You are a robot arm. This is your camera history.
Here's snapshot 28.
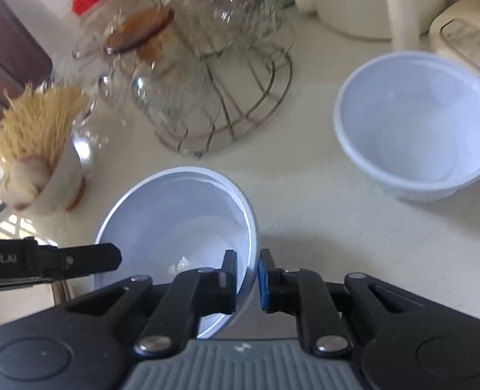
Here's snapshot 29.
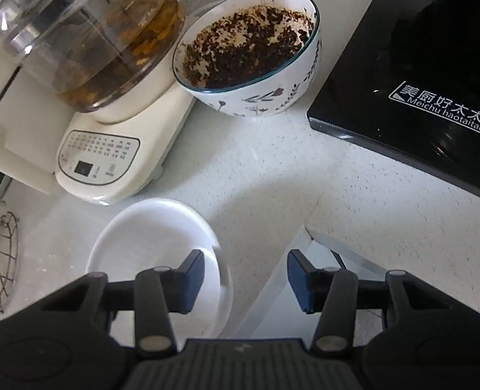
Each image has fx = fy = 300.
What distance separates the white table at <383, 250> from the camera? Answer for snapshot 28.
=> 17.9 centimeters
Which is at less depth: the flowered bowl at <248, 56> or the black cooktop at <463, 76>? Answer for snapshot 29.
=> The black cooktop
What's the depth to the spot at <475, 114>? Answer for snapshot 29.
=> 15.7 centimeters
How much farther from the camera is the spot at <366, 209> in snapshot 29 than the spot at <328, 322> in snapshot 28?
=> 11.9 centimeters
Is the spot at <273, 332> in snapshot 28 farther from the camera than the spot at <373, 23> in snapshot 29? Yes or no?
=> No
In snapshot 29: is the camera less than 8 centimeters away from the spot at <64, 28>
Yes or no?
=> No
